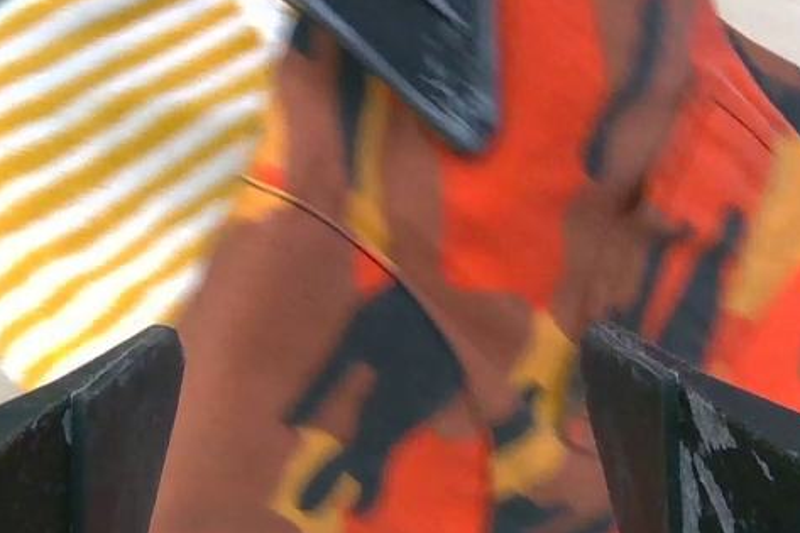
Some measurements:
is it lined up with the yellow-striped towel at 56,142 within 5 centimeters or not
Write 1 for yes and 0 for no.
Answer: 0
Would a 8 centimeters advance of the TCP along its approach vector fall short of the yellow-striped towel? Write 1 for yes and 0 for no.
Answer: 1
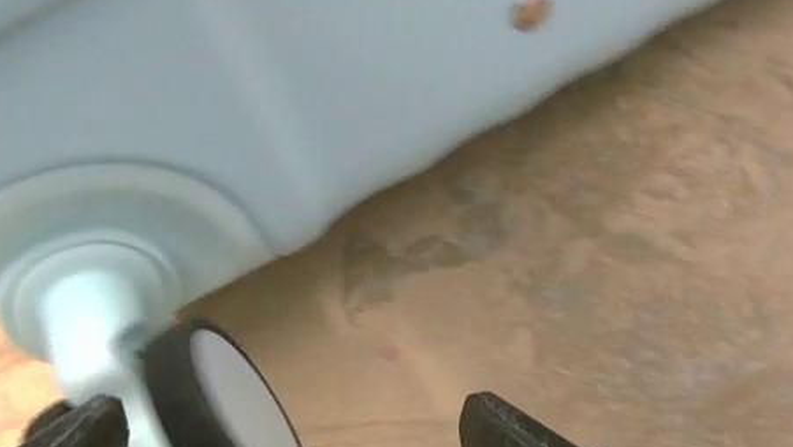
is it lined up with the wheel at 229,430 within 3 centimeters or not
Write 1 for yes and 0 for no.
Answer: 1
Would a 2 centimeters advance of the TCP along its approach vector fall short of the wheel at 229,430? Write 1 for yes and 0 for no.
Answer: 0
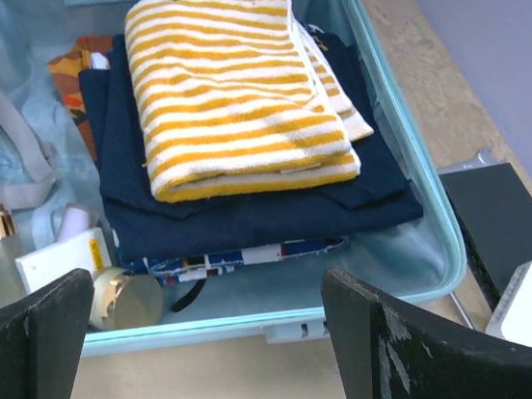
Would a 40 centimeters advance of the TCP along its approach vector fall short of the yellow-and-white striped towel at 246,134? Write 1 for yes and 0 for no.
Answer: 0
